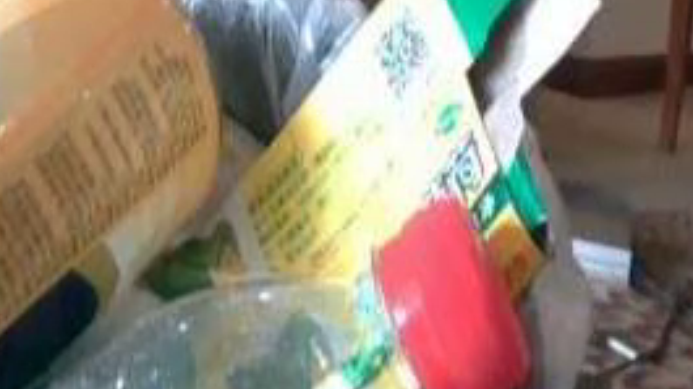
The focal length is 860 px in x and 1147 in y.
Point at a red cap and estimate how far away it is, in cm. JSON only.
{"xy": [443, 314], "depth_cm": 15.8}
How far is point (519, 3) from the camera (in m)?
0.206
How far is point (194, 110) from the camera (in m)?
0.208
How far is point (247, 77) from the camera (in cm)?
23.1
